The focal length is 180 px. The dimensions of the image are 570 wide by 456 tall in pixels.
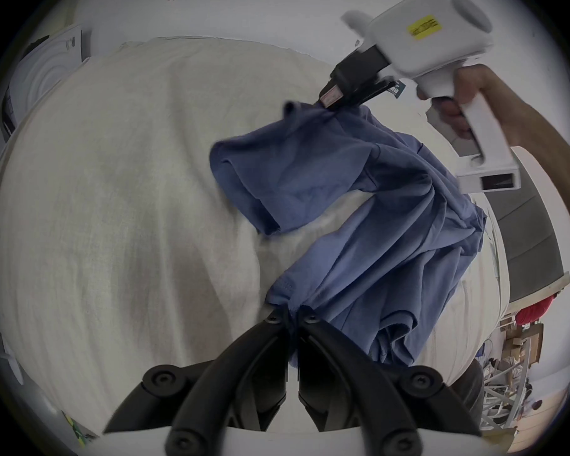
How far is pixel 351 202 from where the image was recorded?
0.17 metres

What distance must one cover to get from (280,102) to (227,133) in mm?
88

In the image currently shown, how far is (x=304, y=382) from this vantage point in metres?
0.07

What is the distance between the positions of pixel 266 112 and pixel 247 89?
0.06m

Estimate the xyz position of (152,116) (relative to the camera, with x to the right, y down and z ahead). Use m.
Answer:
(-0.118, -0.098, 0.108)

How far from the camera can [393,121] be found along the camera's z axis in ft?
0.94

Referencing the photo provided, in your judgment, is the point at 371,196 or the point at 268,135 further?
the point at 371,196

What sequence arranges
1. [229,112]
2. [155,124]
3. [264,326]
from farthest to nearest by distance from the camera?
[229,112], [155,124], [264,326]

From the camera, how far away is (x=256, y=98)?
0.520ft

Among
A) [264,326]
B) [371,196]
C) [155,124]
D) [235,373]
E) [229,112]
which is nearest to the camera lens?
[235,373]

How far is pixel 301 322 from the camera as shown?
8.5 cm

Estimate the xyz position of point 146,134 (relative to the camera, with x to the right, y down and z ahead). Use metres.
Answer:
(-0.108, -0.072, 0.100)

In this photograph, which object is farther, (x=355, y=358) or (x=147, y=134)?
(x=147, y=134)

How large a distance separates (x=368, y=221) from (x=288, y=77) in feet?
0.82

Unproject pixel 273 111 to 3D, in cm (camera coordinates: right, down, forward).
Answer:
(-1.2, -11.8, 15.5)

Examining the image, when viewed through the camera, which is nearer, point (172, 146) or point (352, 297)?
point (172, 146)

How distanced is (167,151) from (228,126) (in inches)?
2.10

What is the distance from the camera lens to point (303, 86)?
8.37 inches

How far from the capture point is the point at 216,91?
14.7cm

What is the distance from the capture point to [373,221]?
162 millimetres

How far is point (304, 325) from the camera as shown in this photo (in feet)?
0.27

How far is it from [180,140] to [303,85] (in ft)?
0.69
